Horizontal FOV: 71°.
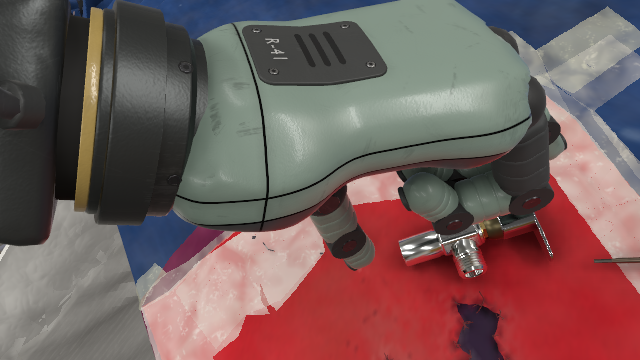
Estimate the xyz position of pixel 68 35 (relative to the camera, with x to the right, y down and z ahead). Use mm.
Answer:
(-63, -36, 112)

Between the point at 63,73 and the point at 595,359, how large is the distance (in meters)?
0.293

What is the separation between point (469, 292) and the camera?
0.977ft

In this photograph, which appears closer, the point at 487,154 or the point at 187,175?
the point at 187,175

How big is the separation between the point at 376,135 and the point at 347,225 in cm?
10.9

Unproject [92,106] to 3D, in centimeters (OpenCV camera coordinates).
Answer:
(-5.4, -1.7, 10.8)

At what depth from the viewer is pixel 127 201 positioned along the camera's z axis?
118 mm

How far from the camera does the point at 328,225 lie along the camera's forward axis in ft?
0.754

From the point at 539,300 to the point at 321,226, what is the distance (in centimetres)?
15.4

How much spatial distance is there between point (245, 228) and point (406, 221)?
0.732ft

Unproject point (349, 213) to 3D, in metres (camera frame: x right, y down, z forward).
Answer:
(0.015, 0.017, 0.233)

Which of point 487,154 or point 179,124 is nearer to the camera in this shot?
point 179,124

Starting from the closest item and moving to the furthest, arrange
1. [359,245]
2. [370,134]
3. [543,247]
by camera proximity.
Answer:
[370,134] → [359,245] → [543,247]

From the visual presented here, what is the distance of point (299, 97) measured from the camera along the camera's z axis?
128mm

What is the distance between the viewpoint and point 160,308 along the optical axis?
375 mm

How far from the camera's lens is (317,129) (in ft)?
0.415

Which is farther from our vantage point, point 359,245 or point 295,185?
point 359,245

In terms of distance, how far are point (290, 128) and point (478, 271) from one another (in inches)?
8.61

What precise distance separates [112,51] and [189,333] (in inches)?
11.46

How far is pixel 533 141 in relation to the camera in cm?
15.9

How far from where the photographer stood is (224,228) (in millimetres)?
131

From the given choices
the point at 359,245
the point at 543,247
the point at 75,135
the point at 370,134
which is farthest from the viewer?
the point at 543,247

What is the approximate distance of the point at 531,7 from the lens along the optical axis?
399 mm
